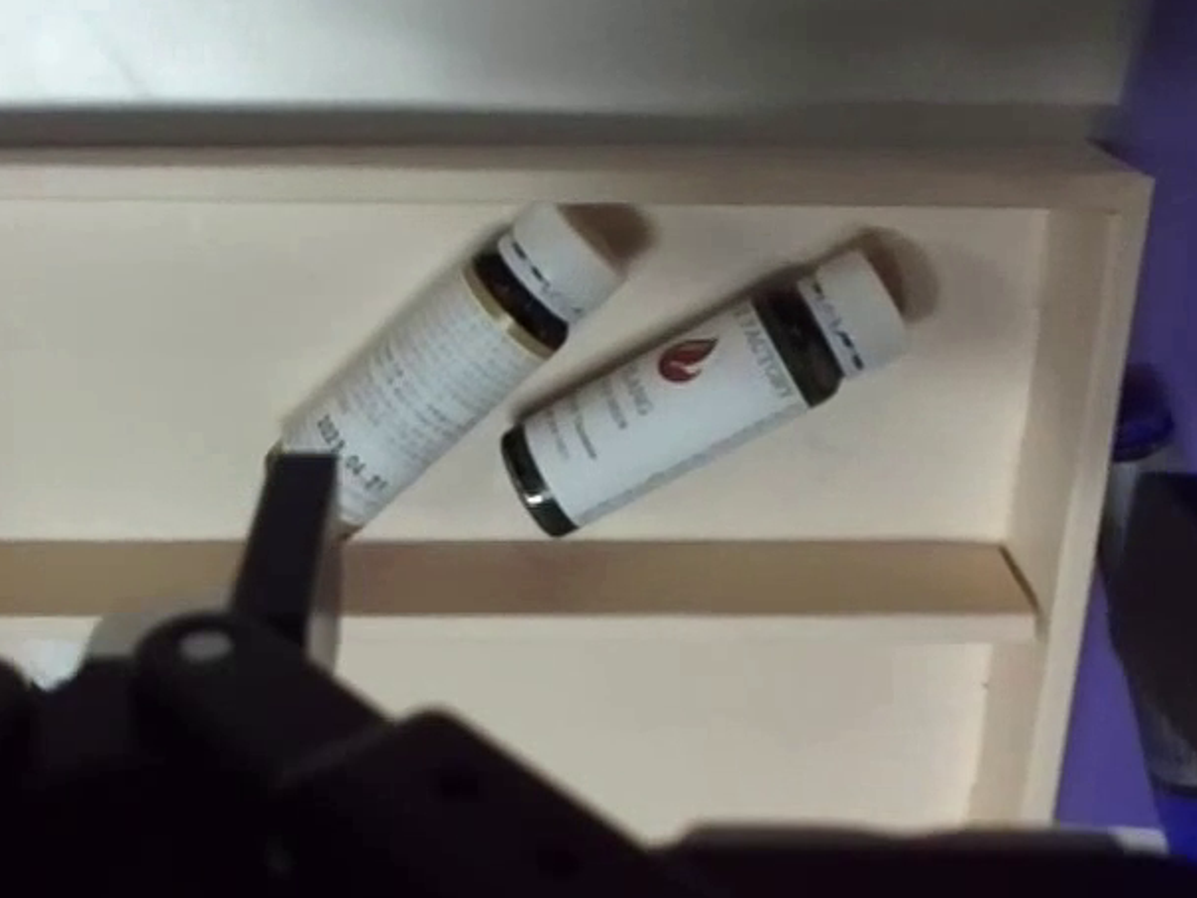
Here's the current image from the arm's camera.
[request] Is the width of the bottle at pixel <761, 359> above 4 cm?
[reply] no
[request] What size is the bottle at pixel <761, 359> along its longest edge? Use a full sentence.
[reply] Along its longest axis, the bottle at pixel <761, 359> measures 7.8 cm.
[request] Estimate the camera's range to the bottle at pixel <761, 359>. Use a full sentence.
[reply] The z-distance from the camera to the bottle at pixel <761, 359> is 26.7 cm.
